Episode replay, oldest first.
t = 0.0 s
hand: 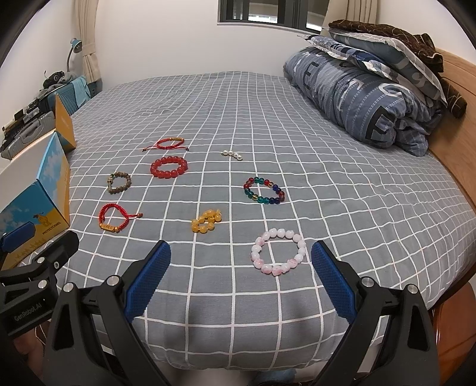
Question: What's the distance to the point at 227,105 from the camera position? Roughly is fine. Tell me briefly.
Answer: Around 69 centimeters.

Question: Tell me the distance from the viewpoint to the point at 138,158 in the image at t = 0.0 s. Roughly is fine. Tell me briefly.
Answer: I'd say 36 centimeters.

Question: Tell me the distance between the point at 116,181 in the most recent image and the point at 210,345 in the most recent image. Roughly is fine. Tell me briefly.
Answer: It's about 32 centimeters.

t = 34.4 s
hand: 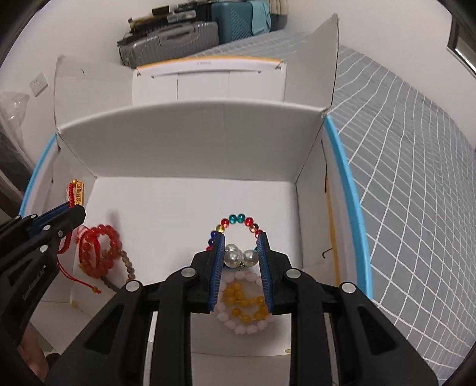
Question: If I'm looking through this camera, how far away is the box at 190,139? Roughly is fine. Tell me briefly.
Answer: It's roughly 18 centimeters from the lens.

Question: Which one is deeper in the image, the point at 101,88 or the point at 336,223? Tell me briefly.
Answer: The point at 101,88.

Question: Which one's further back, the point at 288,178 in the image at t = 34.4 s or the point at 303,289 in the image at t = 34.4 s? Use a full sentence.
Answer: The point at 288,178 in the image at t = 34.4 s is more distant.

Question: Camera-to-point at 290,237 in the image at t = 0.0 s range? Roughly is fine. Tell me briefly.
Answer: Estimated at 24 centimeters.

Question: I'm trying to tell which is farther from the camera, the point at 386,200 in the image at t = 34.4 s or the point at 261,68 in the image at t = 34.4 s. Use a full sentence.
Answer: The point at 261,68 in the image at t = 34.4 s is farther.

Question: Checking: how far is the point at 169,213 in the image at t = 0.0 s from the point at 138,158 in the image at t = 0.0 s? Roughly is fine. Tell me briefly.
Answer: I'd say 20 centimeters.

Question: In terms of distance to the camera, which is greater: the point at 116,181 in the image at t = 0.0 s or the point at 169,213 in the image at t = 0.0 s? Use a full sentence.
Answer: The farther one is the point at 116,181 in the image at t = 0.0 s.

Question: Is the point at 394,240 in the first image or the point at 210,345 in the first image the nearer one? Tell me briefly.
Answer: Closer: the point at 210,345 in the first image

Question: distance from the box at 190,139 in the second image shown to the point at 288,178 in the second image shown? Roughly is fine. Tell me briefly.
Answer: 13 centimeters or so.

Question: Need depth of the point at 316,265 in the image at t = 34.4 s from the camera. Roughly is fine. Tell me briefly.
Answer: About 15 centimeters from the camera.

